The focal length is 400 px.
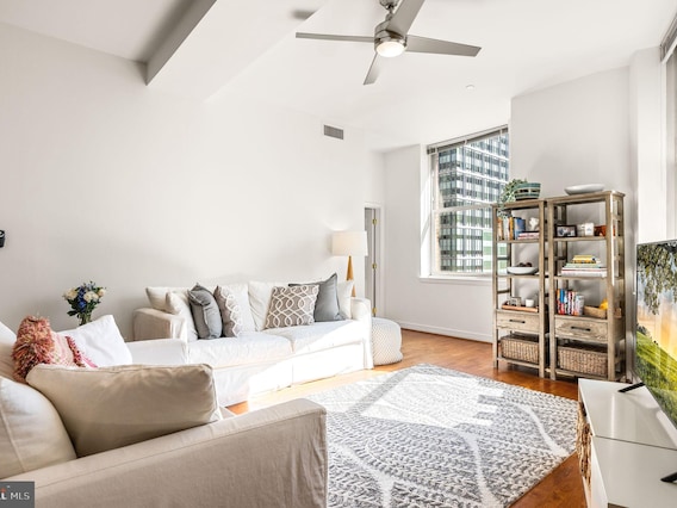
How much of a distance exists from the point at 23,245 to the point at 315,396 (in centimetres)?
258

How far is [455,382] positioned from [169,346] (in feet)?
7.90

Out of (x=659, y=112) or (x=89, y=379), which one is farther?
(x=659, y=112)

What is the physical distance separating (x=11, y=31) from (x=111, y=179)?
1.26m

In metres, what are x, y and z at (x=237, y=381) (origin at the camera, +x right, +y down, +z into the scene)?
(-0.80, 1.00, 3.15)

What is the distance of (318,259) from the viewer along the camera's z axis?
5.10 meters

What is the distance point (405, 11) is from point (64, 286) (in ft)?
10.7

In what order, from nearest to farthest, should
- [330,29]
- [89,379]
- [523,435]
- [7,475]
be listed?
[7,475] < [89,379] < [523,435] < [330,29]

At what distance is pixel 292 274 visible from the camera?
4.81 metres

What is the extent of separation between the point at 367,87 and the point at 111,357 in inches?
135

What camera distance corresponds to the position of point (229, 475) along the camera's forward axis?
1068 millimetres

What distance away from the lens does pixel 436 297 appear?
18.9 feet

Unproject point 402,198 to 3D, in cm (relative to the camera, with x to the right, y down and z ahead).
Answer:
(99, -86, 621)

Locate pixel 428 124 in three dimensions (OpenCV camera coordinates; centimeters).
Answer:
(117, -168, 522)

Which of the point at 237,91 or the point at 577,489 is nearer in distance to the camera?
the point at 577,489

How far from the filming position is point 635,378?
343cm

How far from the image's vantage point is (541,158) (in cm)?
422

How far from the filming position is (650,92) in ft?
11.0

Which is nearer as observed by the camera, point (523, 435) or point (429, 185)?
point (523, 435)

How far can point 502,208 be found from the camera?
4083mm

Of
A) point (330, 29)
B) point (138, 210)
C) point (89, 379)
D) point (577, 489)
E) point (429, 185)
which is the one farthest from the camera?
point (429, 185)

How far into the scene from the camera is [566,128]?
4.03 meters

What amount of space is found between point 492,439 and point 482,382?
1154 mm
